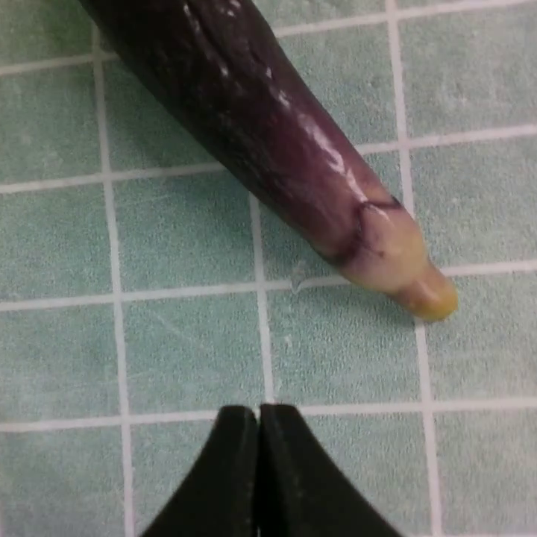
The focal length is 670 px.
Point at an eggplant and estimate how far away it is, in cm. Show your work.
Location: (198, 47)
Opposite edges: (239, 180), (322, 105)
Span in the image = √((322 - 239)² + (180 - 105)²) = 112 px
True span ≈ 3.2 cm
Depth = focal length · true span / span in the image = 670 · 3.2 / 112 = 19.1 cm
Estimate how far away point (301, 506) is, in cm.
8.2
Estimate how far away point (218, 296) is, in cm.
22.3
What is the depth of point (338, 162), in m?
0.19
